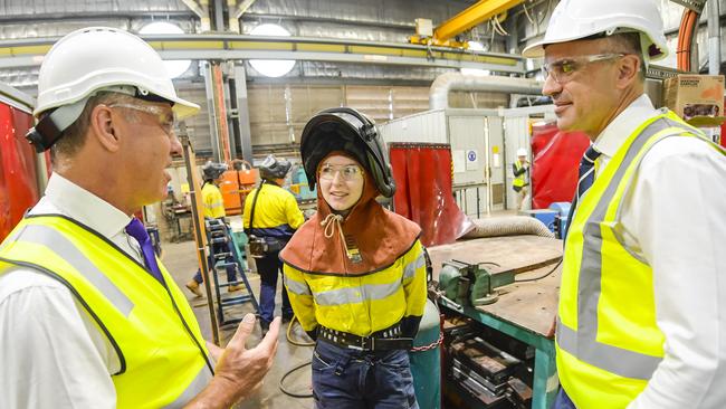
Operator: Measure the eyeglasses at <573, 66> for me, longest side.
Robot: ~18.5 centimetres
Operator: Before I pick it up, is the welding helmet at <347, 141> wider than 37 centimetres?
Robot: no
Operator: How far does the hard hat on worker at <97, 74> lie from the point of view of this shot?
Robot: ~77.2 centimetres
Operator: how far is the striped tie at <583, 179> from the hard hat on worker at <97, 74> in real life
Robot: ~102.6 centimetres
